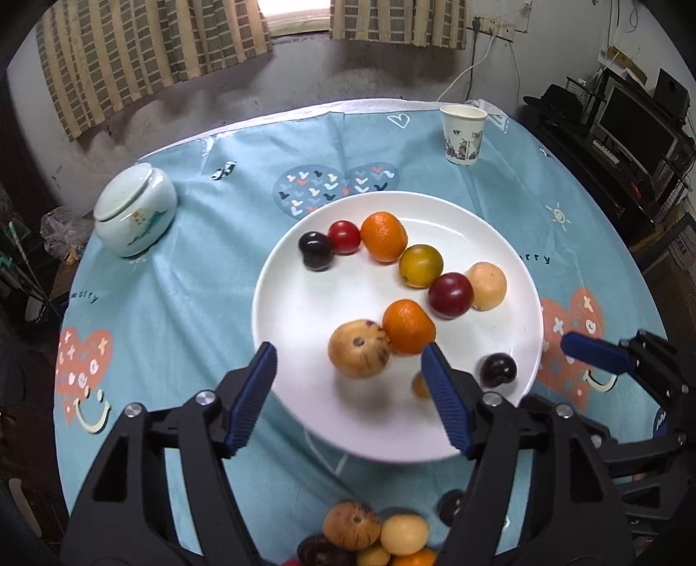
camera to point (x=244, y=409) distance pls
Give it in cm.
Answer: ~7.4 centimetres
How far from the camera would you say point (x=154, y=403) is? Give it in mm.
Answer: ~186 millimetres
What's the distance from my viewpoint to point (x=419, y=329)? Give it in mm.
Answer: ~185 millimetres
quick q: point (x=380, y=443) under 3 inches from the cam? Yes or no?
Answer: no
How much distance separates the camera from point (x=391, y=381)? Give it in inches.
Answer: ~7.9 inches
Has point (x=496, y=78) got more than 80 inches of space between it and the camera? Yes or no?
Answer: no
